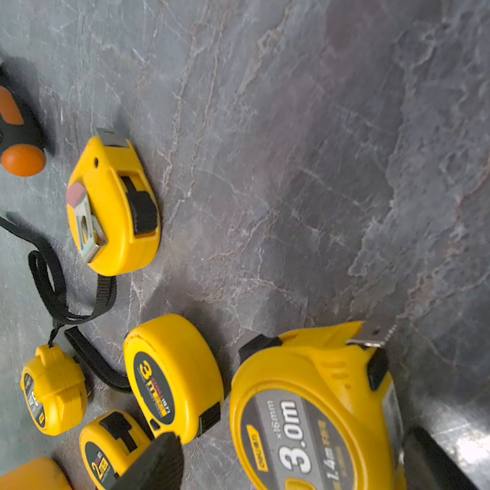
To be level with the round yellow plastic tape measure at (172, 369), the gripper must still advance forty-two millimetres.
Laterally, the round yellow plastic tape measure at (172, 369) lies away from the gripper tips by fifty millimetres to the left.
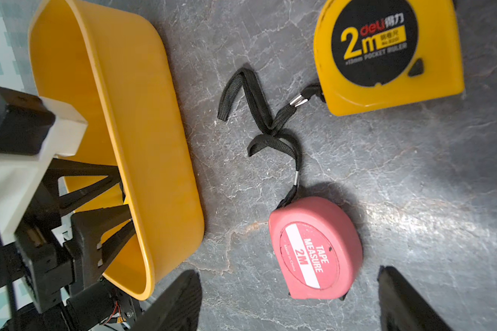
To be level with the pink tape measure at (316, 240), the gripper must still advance fifty-one millimetres.
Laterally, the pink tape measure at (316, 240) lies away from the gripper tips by seventeen millimetres to the right.
